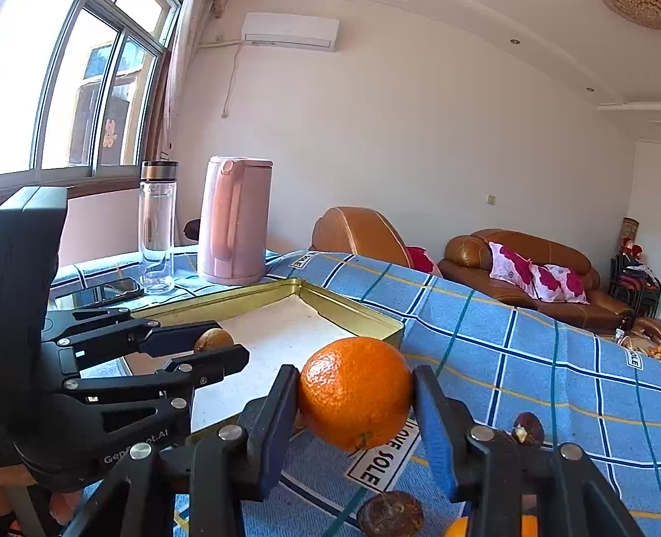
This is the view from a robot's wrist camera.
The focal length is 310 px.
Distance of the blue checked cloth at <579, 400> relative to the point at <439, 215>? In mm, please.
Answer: ~2605 millimeters
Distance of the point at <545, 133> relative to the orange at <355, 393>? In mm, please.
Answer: ~3637 millimeters
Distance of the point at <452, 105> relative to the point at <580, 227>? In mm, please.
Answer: ~2100 millimeters
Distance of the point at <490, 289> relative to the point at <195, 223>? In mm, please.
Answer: ~2218 millimeters
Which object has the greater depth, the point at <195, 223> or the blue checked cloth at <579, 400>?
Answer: the point at <195, 223>
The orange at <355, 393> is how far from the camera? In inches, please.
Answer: ~3.7 inches
